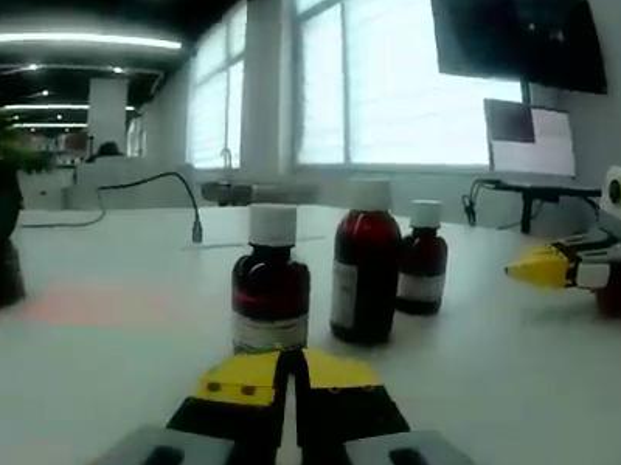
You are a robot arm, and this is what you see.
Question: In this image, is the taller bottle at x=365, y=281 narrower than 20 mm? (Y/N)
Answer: N

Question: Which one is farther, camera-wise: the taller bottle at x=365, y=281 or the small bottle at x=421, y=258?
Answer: the small bottle

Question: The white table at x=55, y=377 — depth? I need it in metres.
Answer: 0.152 m

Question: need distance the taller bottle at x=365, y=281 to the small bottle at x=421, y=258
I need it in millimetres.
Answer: 75 mm

